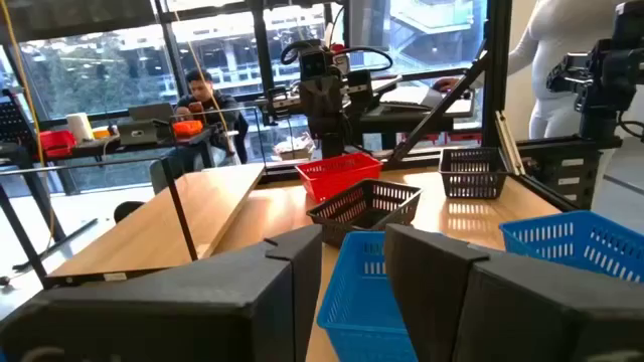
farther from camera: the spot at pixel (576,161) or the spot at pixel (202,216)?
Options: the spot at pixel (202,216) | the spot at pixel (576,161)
the spot at pixel (576,161)
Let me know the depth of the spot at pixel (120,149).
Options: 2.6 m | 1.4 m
1.4 m
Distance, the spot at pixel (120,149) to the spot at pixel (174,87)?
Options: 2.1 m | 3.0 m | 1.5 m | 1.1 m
1.1 m
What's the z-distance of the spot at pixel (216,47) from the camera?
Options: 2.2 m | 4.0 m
2.2 m
